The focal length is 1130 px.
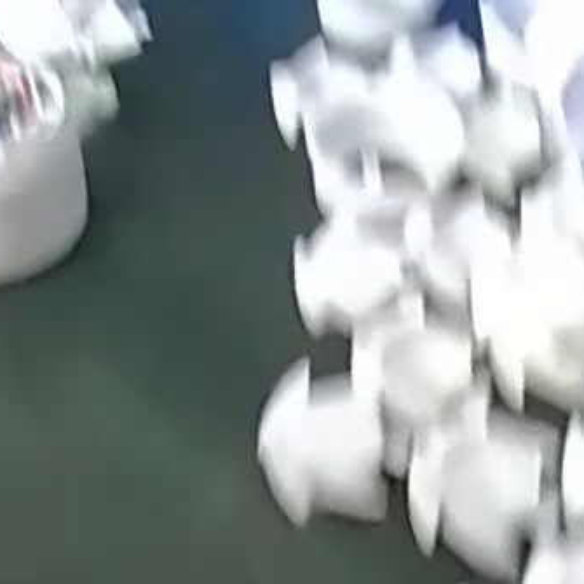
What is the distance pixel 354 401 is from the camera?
33.2 centimetres

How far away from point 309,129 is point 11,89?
0.335 feet

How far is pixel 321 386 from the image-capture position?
33.0cm

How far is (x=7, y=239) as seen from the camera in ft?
1.15

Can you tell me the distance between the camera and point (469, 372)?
337 mm

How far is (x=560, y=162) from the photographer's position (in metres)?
0.39

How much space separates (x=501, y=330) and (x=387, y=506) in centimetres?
6.6

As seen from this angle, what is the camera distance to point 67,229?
355 millimetres

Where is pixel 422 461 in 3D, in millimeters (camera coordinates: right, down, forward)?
(36, 46, 318)

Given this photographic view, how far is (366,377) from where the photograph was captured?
0.34m

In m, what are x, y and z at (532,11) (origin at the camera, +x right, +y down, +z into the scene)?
(0.091, -0.106, 0.414)

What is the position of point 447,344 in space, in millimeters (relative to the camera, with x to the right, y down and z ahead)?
(47, 16, 344)

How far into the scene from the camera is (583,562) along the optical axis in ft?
0.99

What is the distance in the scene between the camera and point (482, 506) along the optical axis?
1.024ft

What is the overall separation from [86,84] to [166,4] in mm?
121

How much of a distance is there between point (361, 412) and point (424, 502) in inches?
1.22
